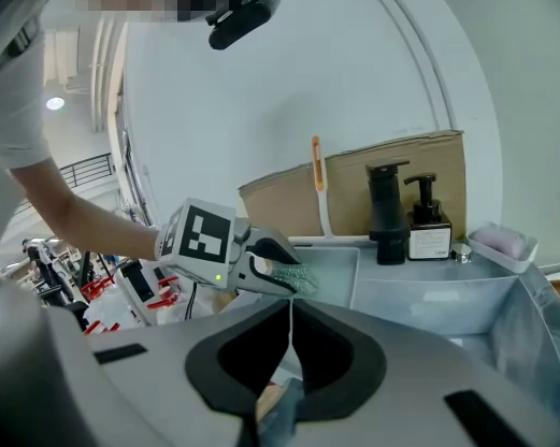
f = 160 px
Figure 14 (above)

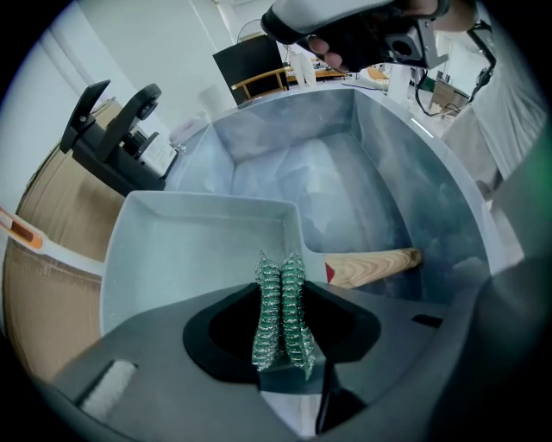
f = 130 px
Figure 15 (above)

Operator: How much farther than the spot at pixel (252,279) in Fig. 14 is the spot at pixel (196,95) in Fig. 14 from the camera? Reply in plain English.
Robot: It's 322 mm farther away.
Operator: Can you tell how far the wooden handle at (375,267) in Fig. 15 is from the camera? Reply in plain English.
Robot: It's about 112 mm away.
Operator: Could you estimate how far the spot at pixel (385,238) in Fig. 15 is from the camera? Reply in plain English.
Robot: The spot at pixel (385,238) in Fig. 15 sits about 173 mm away.
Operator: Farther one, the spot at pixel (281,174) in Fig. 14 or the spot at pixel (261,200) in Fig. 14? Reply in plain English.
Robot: The spot at pixel (261,200) in Fig. 14 is more distant.
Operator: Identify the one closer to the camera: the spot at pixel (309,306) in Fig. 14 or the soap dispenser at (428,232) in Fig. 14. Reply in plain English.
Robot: Closer: the spot at pixel (309,306) in Fig. 14
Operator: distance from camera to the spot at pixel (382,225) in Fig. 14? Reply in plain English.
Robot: 142 mm from the camera.
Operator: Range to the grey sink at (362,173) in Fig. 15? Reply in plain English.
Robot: Looks like 230 mm.
